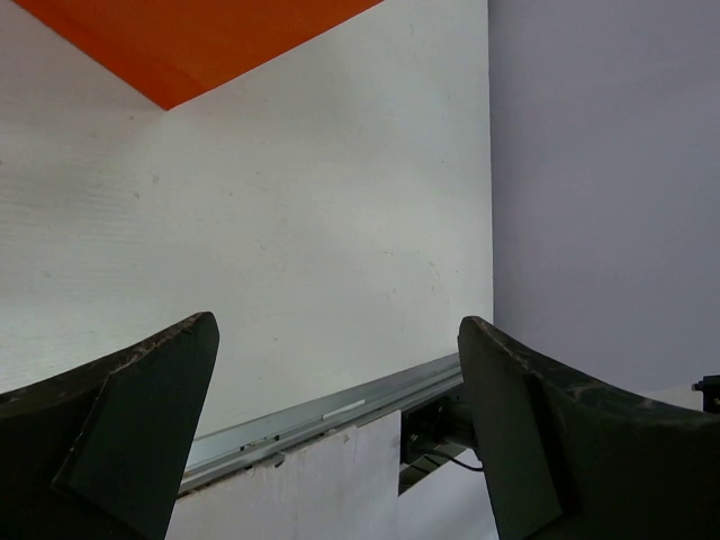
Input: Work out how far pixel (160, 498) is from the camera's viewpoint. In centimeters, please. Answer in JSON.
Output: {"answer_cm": 10.8}
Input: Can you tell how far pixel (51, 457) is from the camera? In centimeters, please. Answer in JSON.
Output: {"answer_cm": 7.0}
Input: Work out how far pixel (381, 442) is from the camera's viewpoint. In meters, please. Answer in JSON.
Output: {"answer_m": 0.543}
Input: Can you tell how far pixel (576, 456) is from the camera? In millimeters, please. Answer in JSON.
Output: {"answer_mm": 71}
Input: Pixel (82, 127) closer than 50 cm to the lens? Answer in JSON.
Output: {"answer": true}
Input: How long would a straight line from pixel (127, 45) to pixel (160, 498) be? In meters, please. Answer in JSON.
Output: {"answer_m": 0.268}
